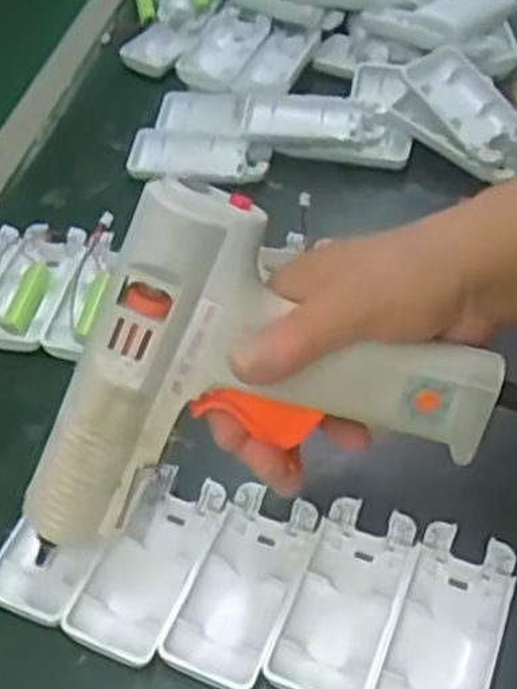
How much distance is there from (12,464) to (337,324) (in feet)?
0.732

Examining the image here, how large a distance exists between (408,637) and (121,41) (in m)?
0.543

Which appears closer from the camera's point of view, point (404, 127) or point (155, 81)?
point (404, 127)

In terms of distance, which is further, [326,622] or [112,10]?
[112,10]

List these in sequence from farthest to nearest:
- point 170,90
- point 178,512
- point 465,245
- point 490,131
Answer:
1. point 170,90
2. point 490,131
3. point 178,512
4. point 465,245

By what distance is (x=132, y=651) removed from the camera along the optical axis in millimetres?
398

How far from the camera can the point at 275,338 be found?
0.339 metres

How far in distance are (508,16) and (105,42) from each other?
322mm

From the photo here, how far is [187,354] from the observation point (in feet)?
1.204

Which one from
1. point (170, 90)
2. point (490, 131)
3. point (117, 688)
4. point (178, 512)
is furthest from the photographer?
point (170, 90)

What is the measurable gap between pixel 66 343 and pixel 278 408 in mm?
178

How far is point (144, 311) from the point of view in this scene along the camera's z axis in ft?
1.204

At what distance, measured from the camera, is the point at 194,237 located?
1.124 feet

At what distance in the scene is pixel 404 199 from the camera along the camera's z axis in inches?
24.30

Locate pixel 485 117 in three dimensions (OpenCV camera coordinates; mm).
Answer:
(151, -152, 609)

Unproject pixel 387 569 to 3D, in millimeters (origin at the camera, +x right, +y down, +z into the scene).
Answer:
(61, 107, 431)

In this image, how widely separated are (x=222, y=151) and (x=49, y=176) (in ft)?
0.409

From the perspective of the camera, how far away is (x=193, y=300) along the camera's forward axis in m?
0.358

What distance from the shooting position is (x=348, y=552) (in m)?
0.435

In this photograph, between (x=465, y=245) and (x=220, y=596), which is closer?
(x=465, y=245)

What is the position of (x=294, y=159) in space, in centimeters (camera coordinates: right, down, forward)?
(2.5, -12.9, 62.5)

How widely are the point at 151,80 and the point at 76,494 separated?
438 millimetres

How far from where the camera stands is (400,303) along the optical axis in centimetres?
35.2
